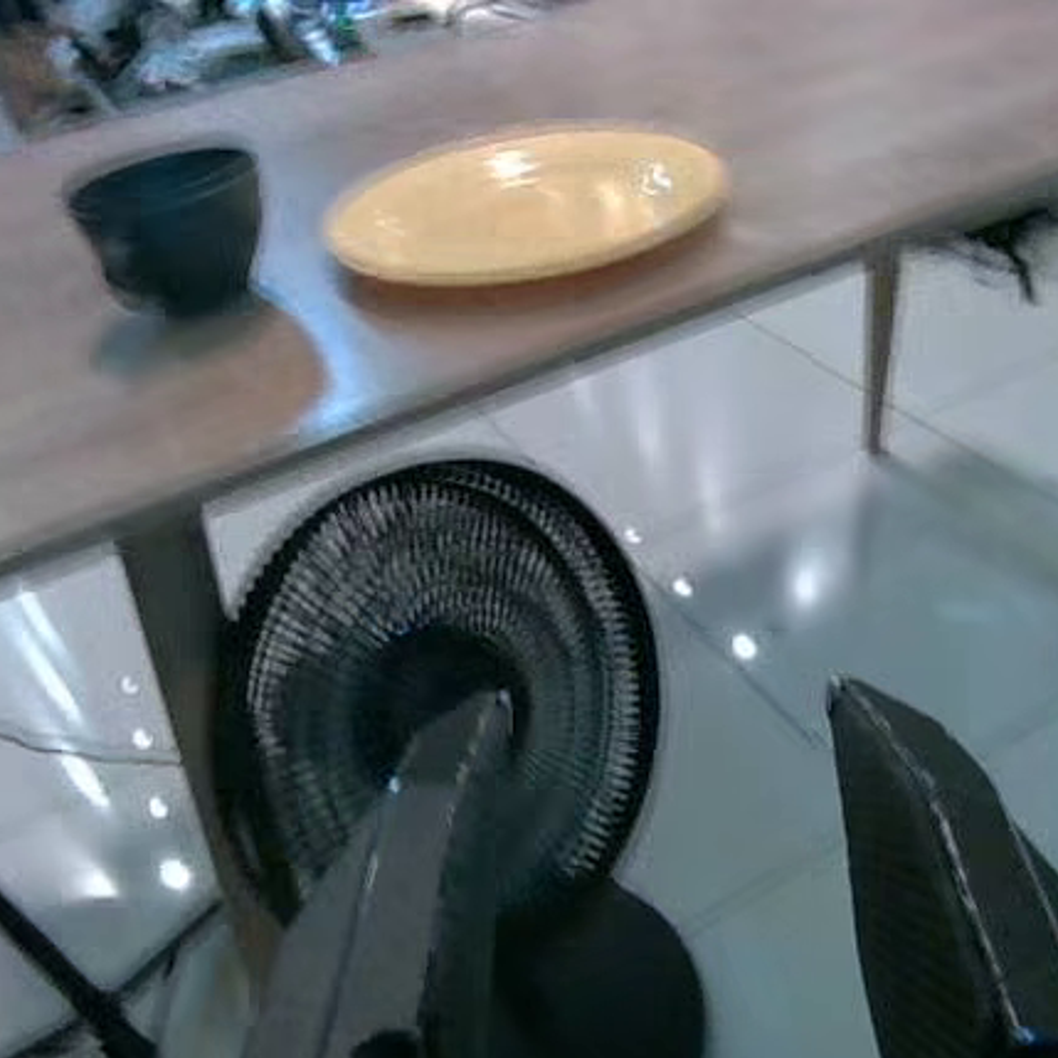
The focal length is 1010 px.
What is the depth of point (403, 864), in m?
0.080
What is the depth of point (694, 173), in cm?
60.0
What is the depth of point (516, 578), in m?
0.684
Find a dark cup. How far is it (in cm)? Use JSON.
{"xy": [198, 252], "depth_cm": 54.2}
